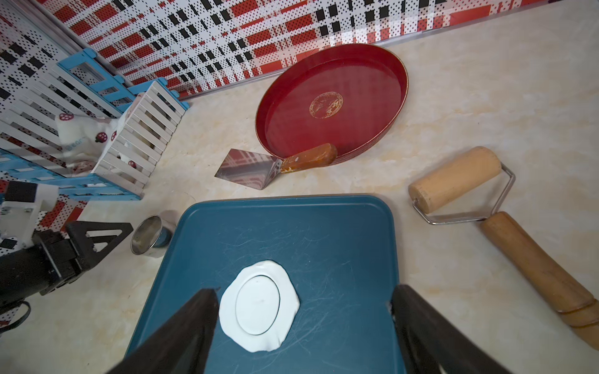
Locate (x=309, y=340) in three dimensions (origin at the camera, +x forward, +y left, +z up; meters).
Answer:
(0.240, -0.009, -0.168)

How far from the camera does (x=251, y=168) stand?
419 mm

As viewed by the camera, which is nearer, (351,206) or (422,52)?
(351,206)

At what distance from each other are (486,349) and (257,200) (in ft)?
1.050

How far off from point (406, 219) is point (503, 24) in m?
0.403

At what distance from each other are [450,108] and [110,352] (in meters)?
0.645

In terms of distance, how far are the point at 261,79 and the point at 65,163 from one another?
567 millimetres

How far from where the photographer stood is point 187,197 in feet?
1.463

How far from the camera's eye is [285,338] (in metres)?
0.248

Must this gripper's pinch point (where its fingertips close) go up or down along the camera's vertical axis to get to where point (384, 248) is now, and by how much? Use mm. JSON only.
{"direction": "down", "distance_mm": 25}

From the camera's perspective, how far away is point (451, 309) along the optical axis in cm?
21.7

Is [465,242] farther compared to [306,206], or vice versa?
[306,206]

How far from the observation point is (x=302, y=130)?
16.54 inches

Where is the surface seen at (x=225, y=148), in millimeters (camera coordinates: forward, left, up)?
(482, 174, 77)

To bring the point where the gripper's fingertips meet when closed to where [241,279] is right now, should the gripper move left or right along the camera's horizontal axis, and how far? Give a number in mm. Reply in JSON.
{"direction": "left", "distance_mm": 87}

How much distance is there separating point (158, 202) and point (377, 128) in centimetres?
48.3

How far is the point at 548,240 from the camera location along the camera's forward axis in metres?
0.216

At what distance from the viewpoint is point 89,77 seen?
2.089 feet

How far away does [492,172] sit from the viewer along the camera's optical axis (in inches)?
9.45

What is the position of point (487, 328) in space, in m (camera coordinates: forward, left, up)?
(0.201, -0.179, -0.131)

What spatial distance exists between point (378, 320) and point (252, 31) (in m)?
0.633

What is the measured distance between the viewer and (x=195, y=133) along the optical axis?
21.99 inches

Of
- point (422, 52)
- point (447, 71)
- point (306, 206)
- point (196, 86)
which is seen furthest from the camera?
point (196, 86)

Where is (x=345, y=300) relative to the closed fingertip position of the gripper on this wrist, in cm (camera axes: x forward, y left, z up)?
(15.2, -5.2, -7.8)

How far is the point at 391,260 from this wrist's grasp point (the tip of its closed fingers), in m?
0.193

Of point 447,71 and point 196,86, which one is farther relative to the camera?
point 196,86

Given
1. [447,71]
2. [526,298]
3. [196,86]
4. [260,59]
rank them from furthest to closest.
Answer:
[196,86], [260,59], [447,71], [526,298]
